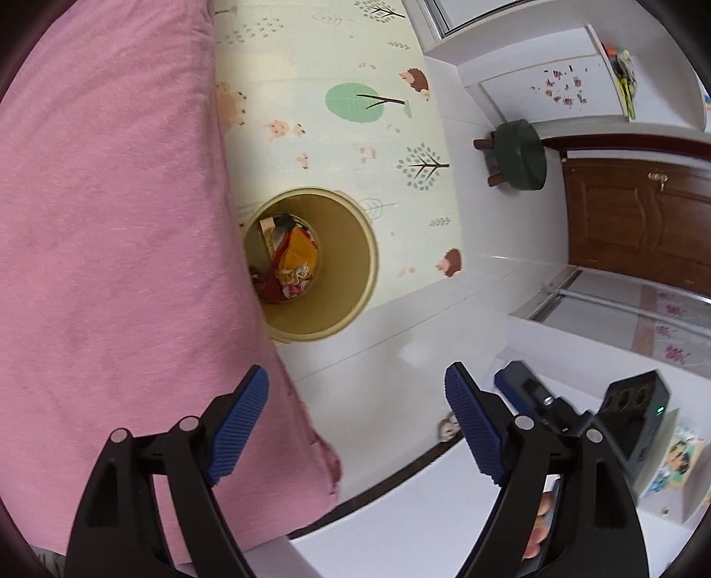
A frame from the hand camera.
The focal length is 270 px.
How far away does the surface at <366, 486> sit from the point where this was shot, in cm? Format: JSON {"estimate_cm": 110.2}
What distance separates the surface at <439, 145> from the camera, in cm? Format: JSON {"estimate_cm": 87.4}
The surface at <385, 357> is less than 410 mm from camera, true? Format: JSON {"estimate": false}
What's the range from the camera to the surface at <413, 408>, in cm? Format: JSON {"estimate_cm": 110.4}
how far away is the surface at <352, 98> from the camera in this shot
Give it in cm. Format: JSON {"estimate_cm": 67.8}
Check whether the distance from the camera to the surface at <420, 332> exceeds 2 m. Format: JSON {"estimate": false}
